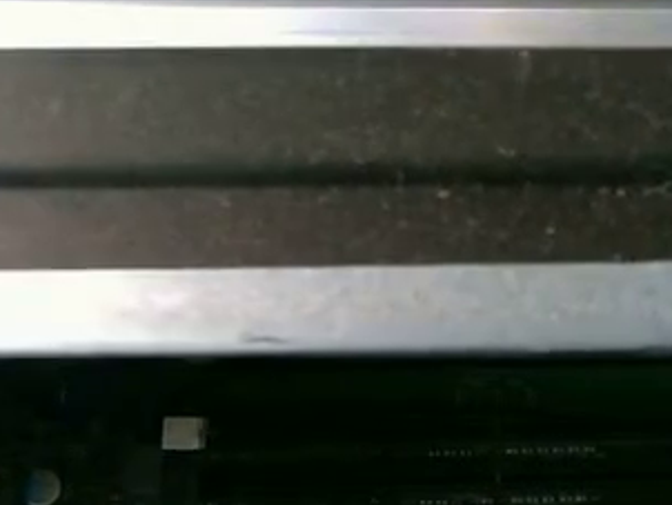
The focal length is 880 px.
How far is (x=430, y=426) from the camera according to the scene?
0.20 meters

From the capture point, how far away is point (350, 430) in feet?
0.65

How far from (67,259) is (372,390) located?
0.490ft

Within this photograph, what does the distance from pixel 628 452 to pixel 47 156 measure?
16.3 centimetres

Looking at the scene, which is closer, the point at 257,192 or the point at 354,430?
the point at 257,192

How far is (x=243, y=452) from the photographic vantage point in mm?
197

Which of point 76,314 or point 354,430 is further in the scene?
point 354,430

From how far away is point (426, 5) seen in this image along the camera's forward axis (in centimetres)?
24.0

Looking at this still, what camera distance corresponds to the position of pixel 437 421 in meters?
0.20

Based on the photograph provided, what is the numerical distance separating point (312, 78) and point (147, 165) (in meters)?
0.01

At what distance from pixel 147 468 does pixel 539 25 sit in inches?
5.84

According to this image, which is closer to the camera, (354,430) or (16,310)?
(16,310)

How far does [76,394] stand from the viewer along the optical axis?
20.6 cm

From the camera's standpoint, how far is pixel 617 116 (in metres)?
0.05

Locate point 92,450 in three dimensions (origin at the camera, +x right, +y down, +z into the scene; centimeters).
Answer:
(-5.1, 4.2, 20.3)

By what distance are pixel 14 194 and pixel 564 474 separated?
15.8 centimetres

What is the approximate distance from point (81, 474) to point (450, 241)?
0.17 m

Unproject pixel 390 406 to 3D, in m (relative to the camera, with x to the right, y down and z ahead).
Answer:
(0.012, 0.034, 0.197)

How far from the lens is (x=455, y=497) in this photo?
0.625 feet

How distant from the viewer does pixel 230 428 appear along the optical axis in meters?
0.20

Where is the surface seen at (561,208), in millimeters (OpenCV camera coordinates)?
(14, -3, 52)
